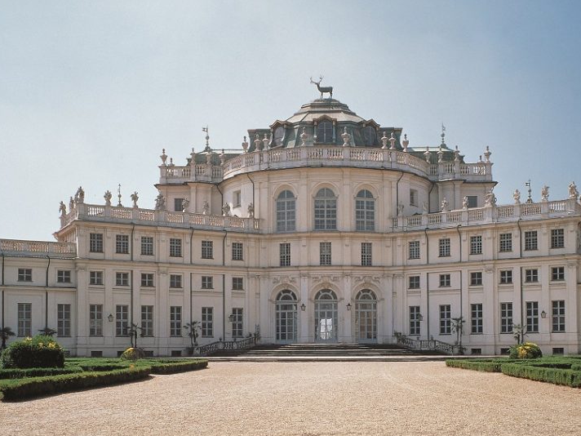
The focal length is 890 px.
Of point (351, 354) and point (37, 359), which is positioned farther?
point (351, 354)

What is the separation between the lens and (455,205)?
6669 centimetres

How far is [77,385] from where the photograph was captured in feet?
96.8

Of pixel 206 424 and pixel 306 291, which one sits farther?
pixel 306 291

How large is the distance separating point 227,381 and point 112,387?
442 centimetres

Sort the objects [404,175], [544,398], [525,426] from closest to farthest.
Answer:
[525,426], [544,398], [404,175]

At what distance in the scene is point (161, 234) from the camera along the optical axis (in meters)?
59.1

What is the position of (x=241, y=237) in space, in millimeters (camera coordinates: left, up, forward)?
(3435, -1339, 62063)

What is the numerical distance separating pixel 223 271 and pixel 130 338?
8051 millimetres

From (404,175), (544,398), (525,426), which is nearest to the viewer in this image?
(525,426)

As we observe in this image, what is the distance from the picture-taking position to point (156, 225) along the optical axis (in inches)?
2324

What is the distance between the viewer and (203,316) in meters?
60.0

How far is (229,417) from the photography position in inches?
862

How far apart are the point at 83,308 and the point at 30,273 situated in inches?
151

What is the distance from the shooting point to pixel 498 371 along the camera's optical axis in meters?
37.1

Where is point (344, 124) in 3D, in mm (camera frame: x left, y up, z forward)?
(-4027, 6929, 65714)

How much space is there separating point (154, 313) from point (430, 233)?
63.3ft

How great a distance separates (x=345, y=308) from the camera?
6132 cm

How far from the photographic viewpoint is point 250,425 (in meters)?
20.5

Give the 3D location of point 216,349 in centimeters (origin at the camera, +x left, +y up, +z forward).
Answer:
(482, -856, 5817)

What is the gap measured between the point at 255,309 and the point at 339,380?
28908 millimetres

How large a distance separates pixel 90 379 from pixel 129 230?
28275mm

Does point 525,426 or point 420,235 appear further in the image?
point 420,235
